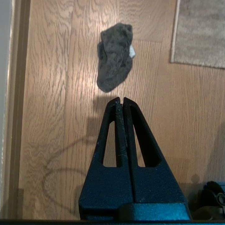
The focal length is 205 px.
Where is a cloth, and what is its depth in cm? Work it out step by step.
Pixel: (114, 56)
Opposite edges: (115, 87), (116, 24)
Size in the image = sqrt((116 - 115)^2 + (87 - 24)^2) = 63 px
True size: about 16.4 cm
Distance = focal length * true size / size in the image = 205 * 16.4 / 63 = 53.4 cm
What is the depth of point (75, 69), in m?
0.571
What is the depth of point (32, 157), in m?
0.595
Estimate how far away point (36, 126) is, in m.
0.585
